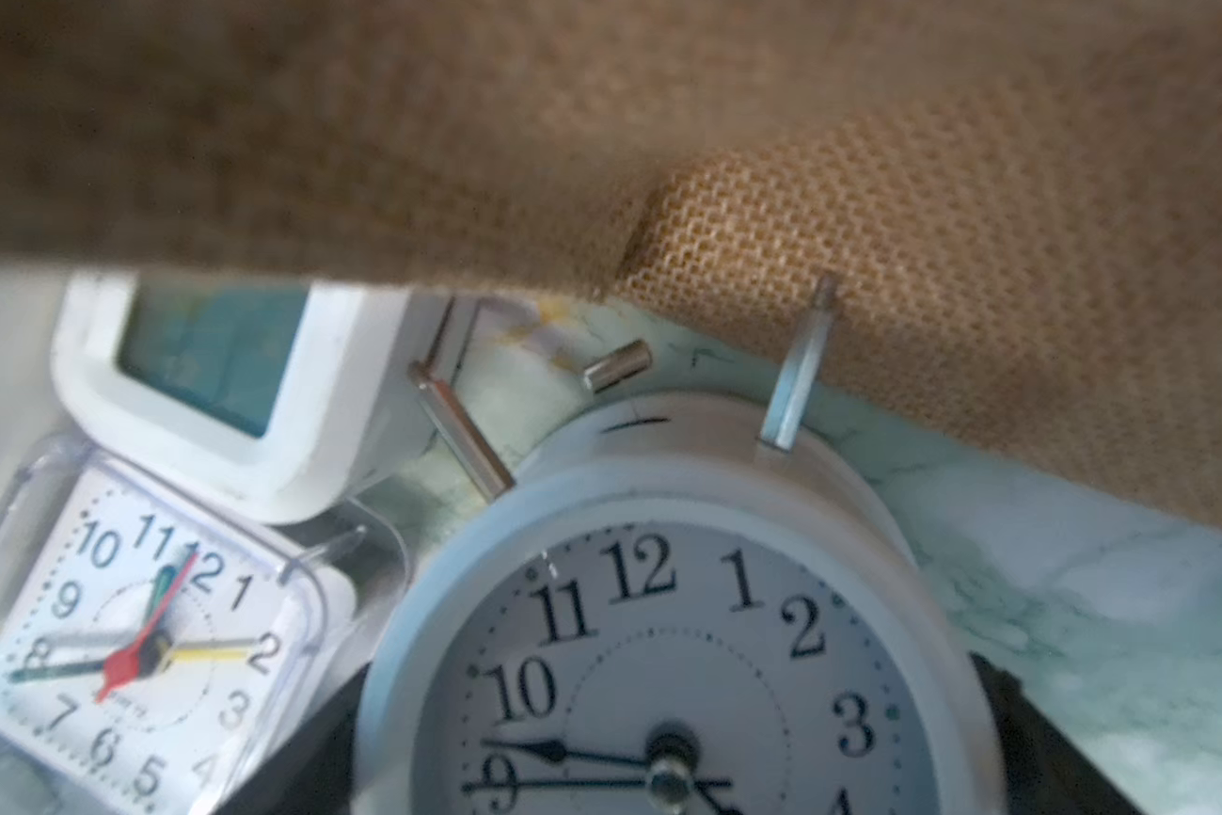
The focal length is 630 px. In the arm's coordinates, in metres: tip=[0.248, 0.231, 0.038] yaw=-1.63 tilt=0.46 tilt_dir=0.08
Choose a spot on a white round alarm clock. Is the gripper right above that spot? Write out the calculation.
White round alarm clock: pixel (650, 759)
Spot straight below the gripper: (649, 697)
Error right in the picture ≈ 0.001 m
Error up in the picture ≈ 0.002 m
Picture right, in the arm's axes = (cos(yaw), sin(yaw)) = (cos(-1.63), sin(-1.63)) = (-0.059, -0.998)
Picture up, in the arm's axes = (-sin(yaw), cos(yaw)) = (0.998, -0.059)
Move = error right * picture right + error up * picture up = 0.001 * (-0.059, -0.998) + 0.002 * (0.998, -0.059) = (0.002, -0.001) m
Target = tip + move = (0.248, 0.231) + (0.002, -0.001) = (0.250, 0.230) m
Length of the move = sqrt(0.002^2 + (-0.001)^2) = 0.002 m
Lined up (within 0.02 m)? 0.002 < 0.02, so yes
